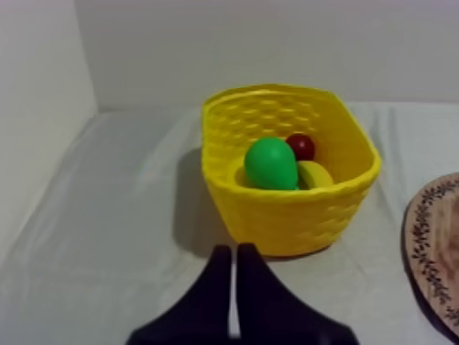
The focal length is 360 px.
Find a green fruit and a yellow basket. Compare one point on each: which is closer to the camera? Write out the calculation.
Green fruit: at (271, 169), depth ≈ 43.0 cm
Yellow basket: at (292, 220), depth ≈ 33.7 cm
Comparison: 33.7 < 43.0
Closer: yellow basket
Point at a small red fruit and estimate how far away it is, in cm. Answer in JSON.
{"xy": [299, 140], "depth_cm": 50.1}
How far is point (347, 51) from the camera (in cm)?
64.1
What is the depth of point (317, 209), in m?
0.329
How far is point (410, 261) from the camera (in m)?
0.350
